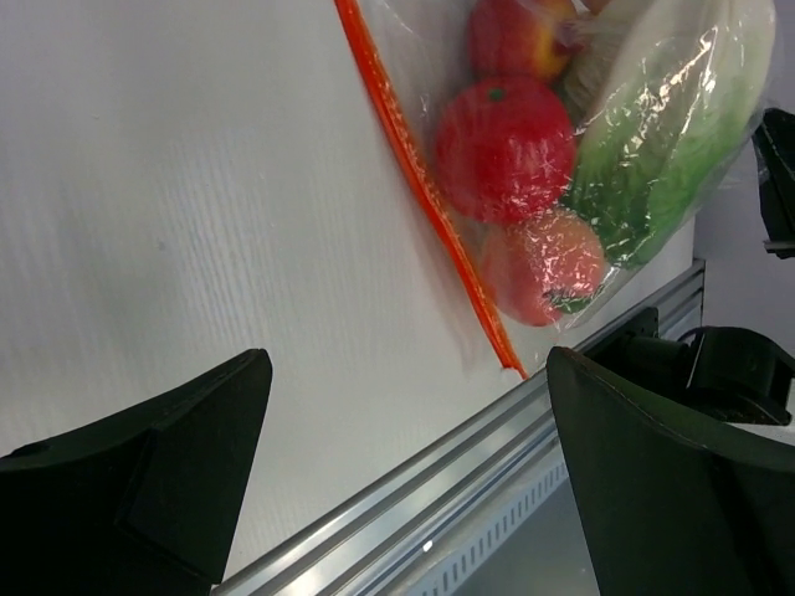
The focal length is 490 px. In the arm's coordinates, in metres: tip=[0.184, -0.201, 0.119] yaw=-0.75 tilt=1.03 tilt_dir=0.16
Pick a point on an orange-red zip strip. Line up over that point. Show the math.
Orange-red zip strip: pixel (374, 73)
Spot straight below the gripper: (248, 321)
Offset right in the picture ≈ 0.072 m
Offset up in the picture ≈ 0.122 m
Picture right, in the arm's axes = (cos(yaw), sin(yaw)) = (cos(-0.75), sin(-0.75)) = (0.732, -0.682)
Picture up, in the arm's axes = (-sin(yaw), cos(yaw)) = (0.682, 0.732)
Move = offset right * picture right + offset up * picture up = 0.072 * (0.732, -0.682) + 0.122 * (0.682, 0.732) = (0.136, 0.040) m
New position = tip + move = (0.184, -0.201) + (0.136, 0.040) = (0.320, -0.161) m
Distance to move = sqrt(0.136^2 + 0.040^2) = 0.142 m
Lined up before the move (within 0.02 m)? 0.142 >= 0.02, so no
